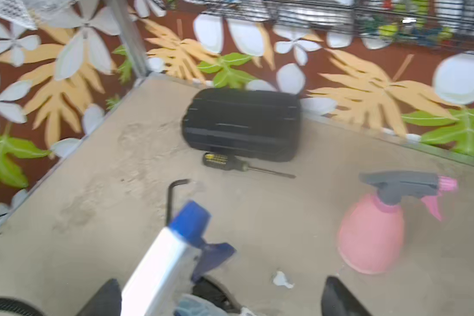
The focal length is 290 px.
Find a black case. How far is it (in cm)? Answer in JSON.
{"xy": [247, 124], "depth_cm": 58.5}
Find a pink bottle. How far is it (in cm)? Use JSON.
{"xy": [371, 233], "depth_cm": 38.5}
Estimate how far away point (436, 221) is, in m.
0.473
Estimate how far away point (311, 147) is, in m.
0.609
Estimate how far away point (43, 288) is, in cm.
51.3
